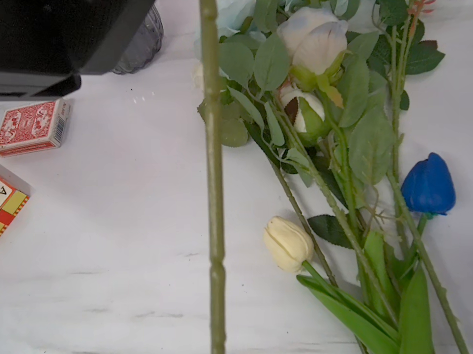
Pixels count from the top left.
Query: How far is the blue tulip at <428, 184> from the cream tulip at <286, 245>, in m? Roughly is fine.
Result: 0.11
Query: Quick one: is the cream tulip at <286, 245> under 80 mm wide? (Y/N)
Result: Y.
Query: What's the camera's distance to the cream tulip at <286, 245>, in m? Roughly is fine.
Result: 0.26
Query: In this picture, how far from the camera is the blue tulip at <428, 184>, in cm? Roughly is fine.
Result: 25
